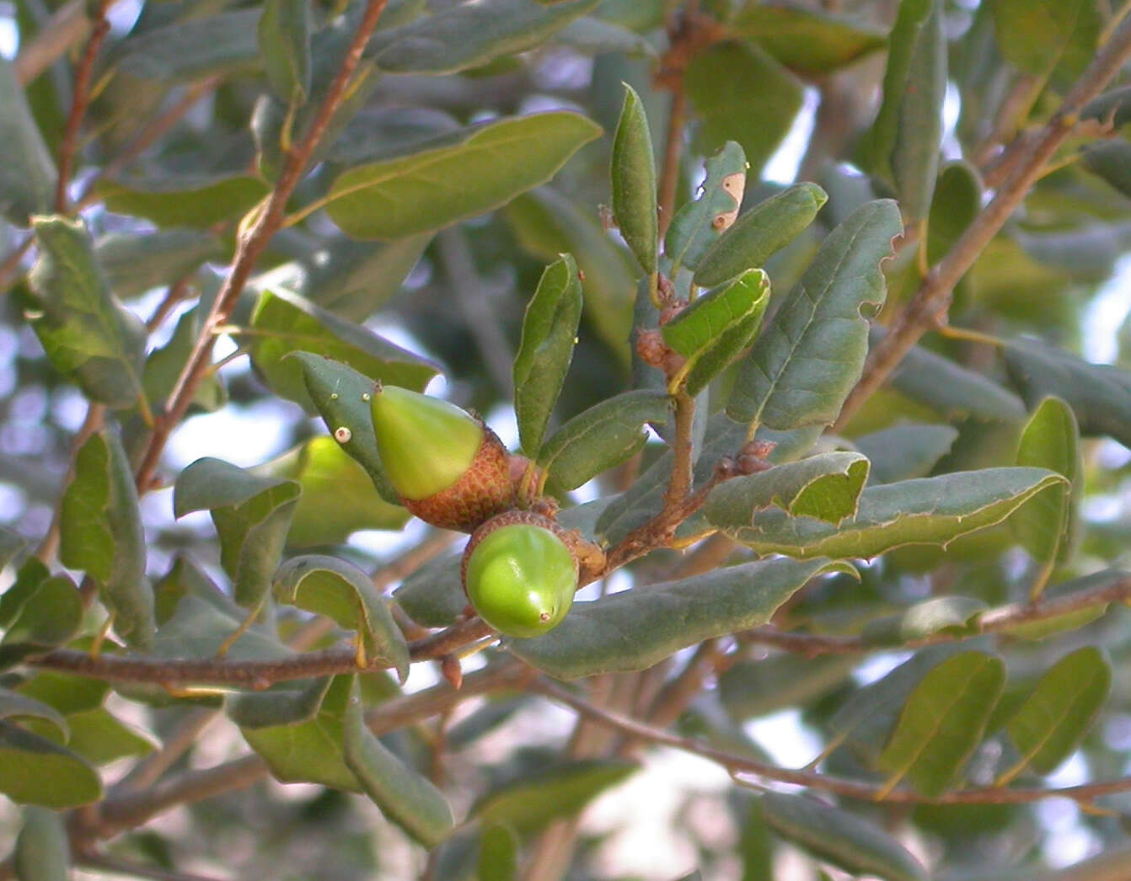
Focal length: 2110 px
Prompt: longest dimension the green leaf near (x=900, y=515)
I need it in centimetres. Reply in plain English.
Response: Around 4 centimetres, longest side.

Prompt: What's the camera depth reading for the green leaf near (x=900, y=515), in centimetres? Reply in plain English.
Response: Roughly 25 centimetres.

